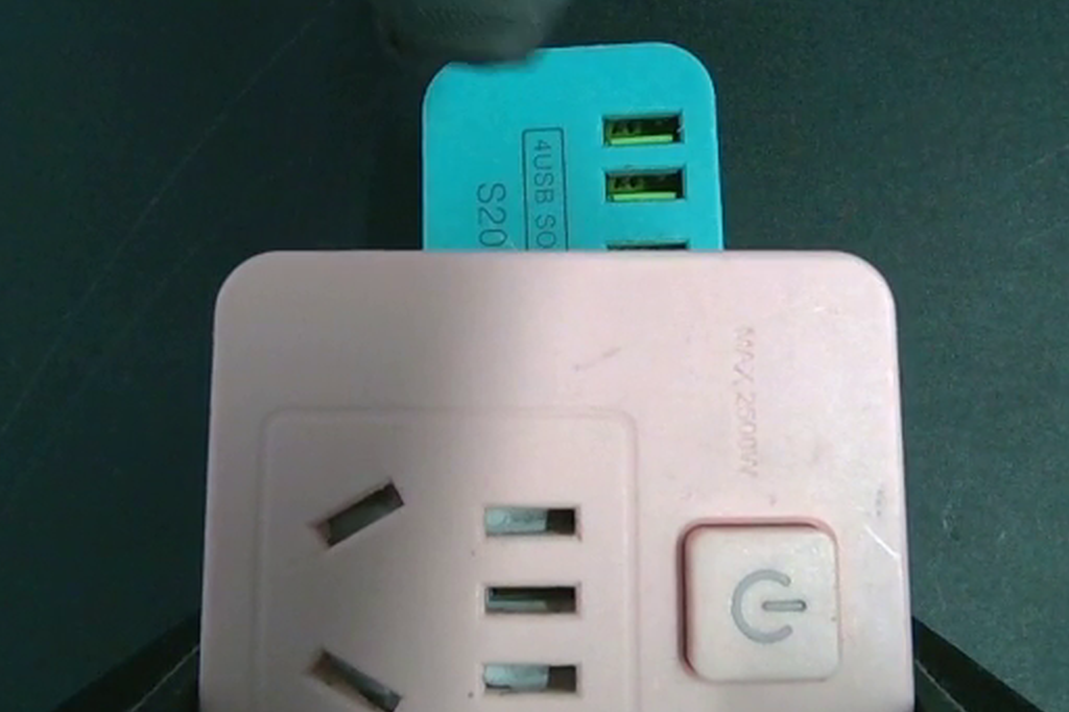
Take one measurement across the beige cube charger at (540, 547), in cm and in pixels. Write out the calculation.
True size ≈ 5.6 cm
Endpoints: (207, 547), (905, 547)
Apparent size = 905 - 207 = 698 px
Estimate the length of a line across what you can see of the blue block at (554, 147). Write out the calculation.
True size ≈ 4.7 cm
Endpoints: (424, 147), (717, 147)
Apparent size = 717 - 424 = 293 px
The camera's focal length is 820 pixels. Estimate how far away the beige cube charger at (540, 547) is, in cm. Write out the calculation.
Depth = focal length · true size / apparent size = 820 · 5.6 / 698 = 6.6 cm
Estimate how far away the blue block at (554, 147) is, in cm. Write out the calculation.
Depth = focal length · true size / apparent size = 820 · 4.7 / 293 = 13.2 cm
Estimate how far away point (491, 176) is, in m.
0.13
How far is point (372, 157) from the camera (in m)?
0.17
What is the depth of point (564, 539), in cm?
6.5
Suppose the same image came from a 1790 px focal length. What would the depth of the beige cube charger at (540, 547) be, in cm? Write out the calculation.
Depth = focal length · true size / apparent size = 1790 · 5.6 / 698 = 14.4 cm
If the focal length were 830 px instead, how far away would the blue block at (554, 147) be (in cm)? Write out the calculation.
Depth = focal length · true size / apparent size = 830 · 4.7 / 293 = 13.3 cm
